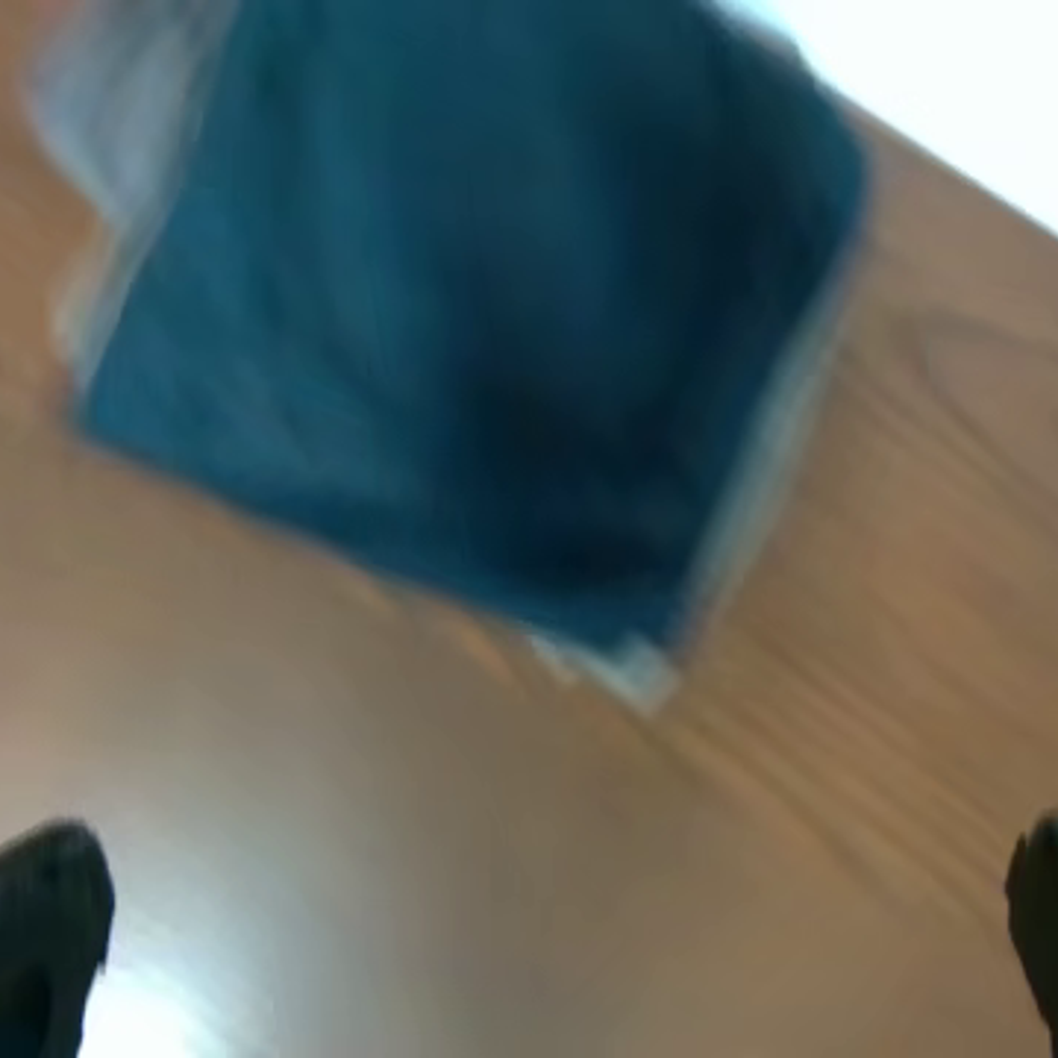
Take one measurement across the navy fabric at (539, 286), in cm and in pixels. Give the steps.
Physical size ≈ 22.3 cm
Opposite edges: (193, 147), (765, 378)
Size in the image = √((765 - 193)² + (378 - 147)²) = 617 px
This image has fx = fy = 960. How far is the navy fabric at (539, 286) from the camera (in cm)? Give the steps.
Depth = focal length × physical size / size in the image = 960 × 22.3 / 617 = 34.7 cm
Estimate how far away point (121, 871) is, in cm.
36.4
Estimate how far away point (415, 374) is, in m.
0.34
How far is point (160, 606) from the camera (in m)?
0.39
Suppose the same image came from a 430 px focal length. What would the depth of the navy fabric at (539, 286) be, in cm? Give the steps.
Depth = focal length × physical size / size in the image = 430 × 22.3 / 617 = 15.5 cm
